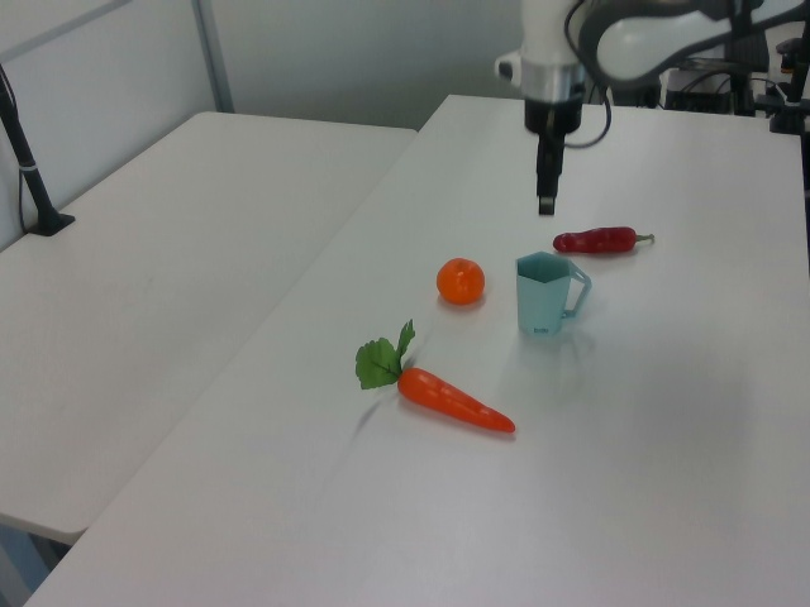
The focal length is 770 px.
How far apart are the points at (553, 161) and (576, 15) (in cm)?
17.9
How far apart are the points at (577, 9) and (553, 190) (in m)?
0.23
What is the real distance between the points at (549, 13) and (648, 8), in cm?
13.2
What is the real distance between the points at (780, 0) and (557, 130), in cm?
29.9
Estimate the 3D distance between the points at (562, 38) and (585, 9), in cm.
4.0
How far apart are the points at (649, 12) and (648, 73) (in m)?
0.07
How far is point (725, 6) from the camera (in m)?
0.78
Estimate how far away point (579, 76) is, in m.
0.95
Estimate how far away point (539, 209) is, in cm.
106.6
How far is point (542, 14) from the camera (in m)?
0.90
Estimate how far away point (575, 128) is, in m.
1.01
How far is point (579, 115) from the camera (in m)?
1.00
